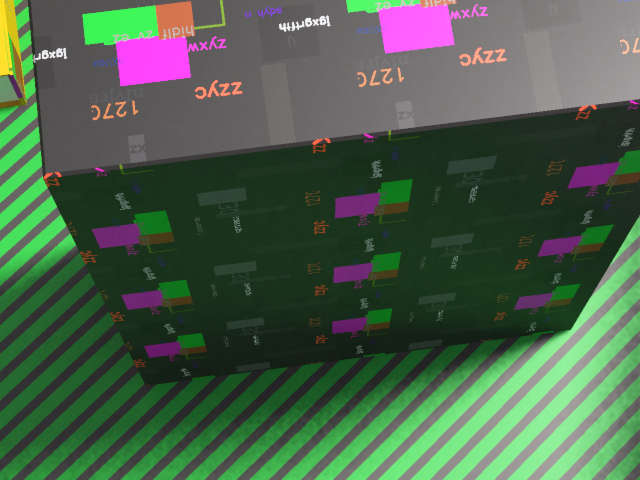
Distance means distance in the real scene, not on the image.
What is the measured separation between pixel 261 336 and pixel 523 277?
8.9 centimetres

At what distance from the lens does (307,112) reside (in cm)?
36.7

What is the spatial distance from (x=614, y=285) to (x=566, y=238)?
12.5cm

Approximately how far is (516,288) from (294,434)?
106mm

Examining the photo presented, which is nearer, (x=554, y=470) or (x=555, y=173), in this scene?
(x=555, y=173)

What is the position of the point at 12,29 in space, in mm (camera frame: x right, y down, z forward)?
(-115, -79, 600)

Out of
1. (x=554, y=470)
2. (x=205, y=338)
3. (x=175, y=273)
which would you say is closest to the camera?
(x=175, y=273)

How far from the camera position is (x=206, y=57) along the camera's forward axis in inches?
14.60

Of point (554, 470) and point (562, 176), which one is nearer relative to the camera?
point (562, 176)

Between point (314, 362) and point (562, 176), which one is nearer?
point (562, 176)

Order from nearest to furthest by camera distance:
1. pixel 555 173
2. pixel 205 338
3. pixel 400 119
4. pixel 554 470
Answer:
pixel 400 119 → pixel 555 173 → pixel 205 338 → pixel 554 470

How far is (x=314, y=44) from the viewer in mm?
372

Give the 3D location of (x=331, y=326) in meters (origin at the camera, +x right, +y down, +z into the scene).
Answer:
(0.004, 0.028, 0.527)

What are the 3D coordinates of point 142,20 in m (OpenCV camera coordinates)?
(-0.041, -0.051, 0.374)

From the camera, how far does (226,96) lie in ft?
1.207

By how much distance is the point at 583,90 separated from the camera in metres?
0.368

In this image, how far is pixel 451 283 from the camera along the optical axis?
1.626ft

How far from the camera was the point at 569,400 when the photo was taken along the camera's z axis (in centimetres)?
57.1

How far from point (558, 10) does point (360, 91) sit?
51mm

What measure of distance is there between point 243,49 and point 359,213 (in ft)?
0.215

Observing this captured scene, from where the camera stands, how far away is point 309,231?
42.6 cm

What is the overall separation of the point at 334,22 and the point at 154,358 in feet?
0.640

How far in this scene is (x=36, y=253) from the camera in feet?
1.930
